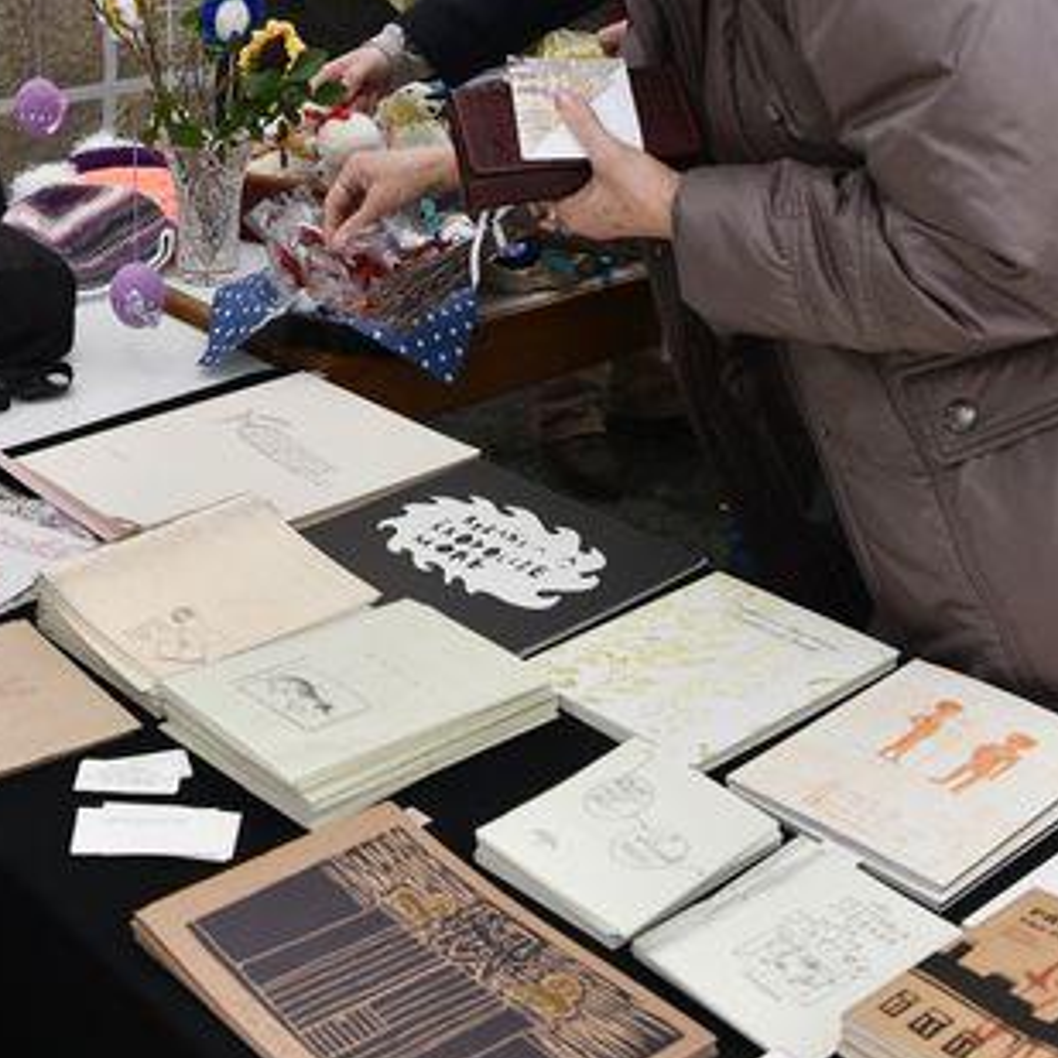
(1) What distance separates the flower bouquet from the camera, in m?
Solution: The scene depth at the flower bouquet is 2.07 meters.
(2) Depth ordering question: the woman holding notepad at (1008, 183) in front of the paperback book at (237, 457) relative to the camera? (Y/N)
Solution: Y
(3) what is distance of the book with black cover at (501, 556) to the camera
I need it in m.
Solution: The scene depth at the book with black cover at (501, 556) is 1.56 meters.
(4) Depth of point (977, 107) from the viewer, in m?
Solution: The camera sees point (977, 107) at a depth of 1.27 meters.
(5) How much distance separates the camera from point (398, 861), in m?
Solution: From the viewpoint of this photo, point (398, 861) is 1.26 meters away.
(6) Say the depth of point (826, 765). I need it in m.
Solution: Along the camera's viewing axis, point (826, 765) is 1.32 meters out.
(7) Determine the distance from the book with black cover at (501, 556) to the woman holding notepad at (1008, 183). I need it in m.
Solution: distance from the book with black cover at (501, 556) to the woman holding notepad at (1008, 183) is roughly 0.47 meters
